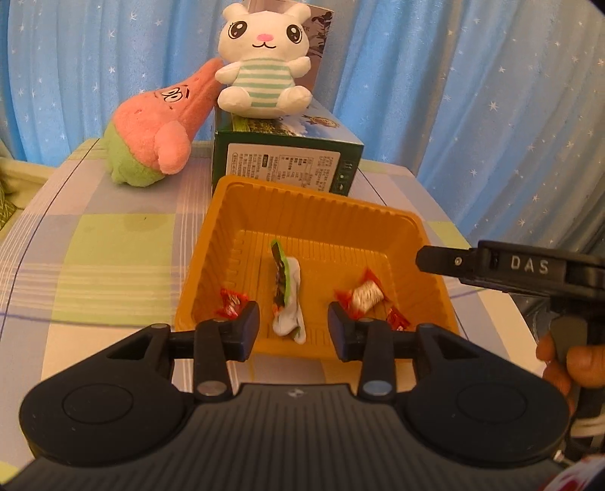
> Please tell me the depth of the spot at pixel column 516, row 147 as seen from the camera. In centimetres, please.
Maybe 63.4 centimetres.
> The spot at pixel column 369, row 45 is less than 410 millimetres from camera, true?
nope
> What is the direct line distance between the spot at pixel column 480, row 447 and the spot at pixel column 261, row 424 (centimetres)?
That's roughly 4.5 centimetres.
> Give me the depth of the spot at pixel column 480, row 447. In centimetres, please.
I'd estimate 3.4 centimetres.
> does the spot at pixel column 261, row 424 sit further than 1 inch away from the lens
yep
